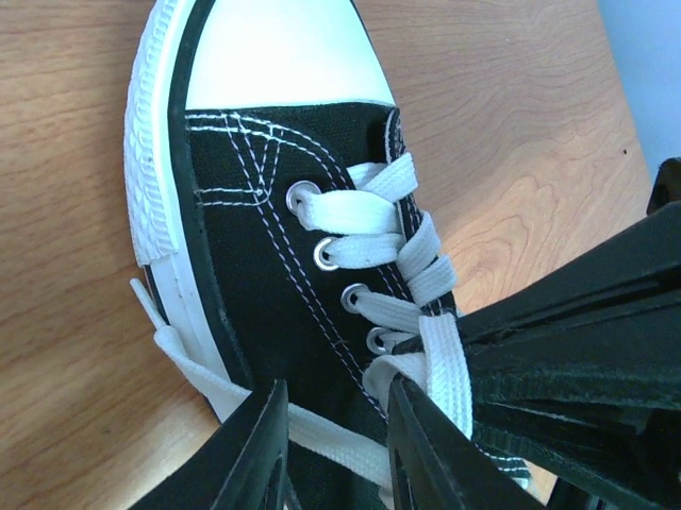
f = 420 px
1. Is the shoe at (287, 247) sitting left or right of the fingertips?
left
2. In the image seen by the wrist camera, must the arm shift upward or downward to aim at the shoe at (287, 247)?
up
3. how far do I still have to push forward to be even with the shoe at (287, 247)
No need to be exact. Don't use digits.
three centimetres
